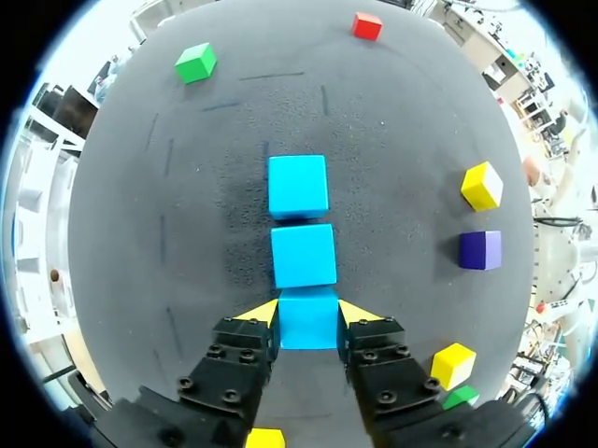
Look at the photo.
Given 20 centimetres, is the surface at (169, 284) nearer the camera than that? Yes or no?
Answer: Yes.
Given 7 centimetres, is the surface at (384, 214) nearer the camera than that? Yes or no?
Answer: No.
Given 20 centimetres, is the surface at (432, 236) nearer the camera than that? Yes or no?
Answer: Yes.
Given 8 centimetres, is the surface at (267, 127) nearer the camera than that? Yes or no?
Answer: No.
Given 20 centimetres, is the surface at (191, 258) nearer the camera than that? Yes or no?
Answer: Yes.
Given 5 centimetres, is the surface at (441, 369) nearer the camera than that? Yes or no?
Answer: No.
